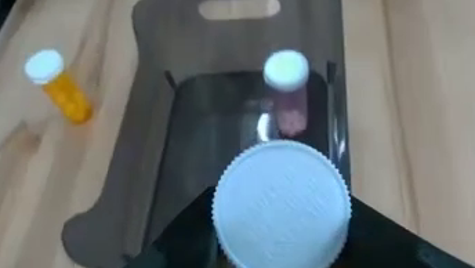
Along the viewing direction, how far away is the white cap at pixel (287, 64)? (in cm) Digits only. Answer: 27.3
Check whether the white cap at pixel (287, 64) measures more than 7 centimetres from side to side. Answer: no
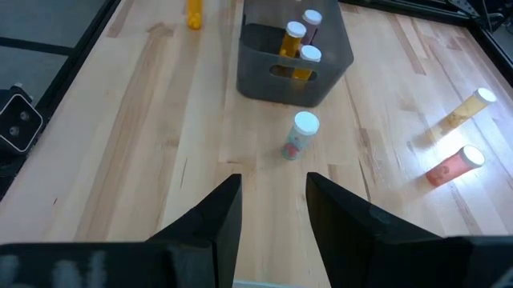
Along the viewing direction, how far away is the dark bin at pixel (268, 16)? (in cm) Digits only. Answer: 44.3
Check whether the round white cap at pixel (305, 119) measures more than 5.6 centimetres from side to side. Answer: no
